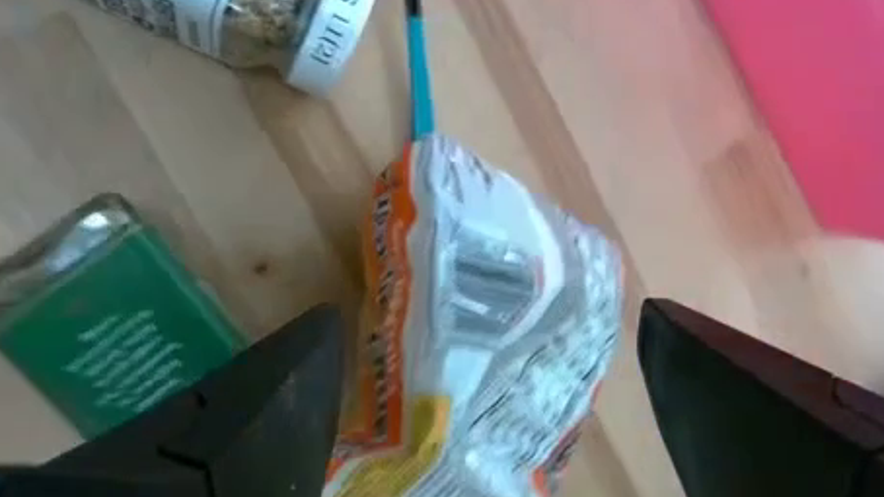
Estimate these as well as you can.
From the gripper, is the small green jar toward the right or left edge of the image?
left
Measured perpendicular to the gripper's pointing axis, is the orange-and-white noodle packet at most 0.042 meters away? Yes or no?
Yes
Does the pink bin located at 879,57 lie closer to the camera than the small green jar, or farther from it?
farther
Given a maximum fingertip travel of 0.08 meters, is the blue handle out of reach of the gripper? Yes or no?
Yes
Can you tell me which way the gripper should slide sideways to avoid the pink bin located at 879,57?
left
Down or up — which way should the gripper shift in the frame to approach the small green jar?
down
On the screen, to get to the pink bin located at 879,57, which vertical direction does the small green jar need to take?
up
